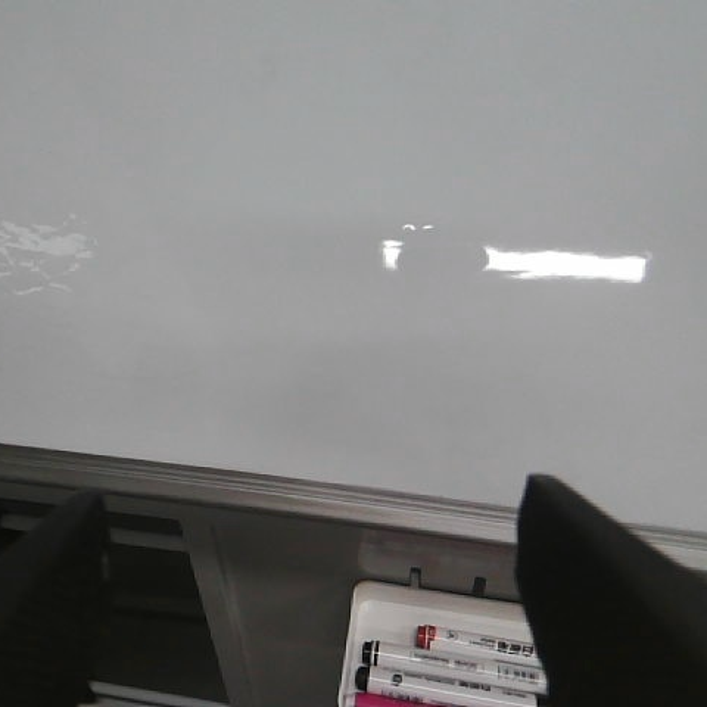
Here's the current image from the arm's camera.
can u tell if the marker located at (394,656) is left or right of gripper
right

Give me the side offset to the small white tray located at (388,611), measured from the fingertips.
5.0 cm to the right

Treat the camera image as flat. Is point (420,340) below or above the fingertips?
above

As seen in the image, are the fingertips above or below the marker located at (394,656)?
above

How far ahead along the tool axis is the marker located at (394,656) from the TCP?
about 25.3 cm

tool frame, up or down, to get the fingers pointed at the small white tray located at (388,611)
down

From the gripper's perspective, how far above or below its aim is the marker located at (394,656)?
27.3 cm down

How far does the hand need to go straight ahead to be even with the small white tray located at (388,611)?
about 27.7 cm

